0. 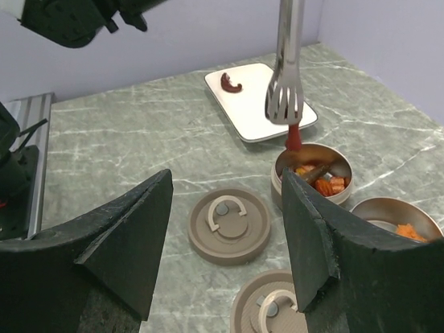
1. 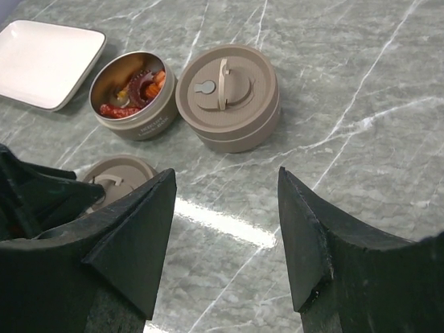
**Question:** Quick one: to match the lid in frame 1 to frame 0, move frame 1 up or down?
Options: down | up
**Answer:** down

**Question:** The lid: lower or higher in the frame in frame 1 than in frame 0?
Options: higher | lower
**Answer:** higher

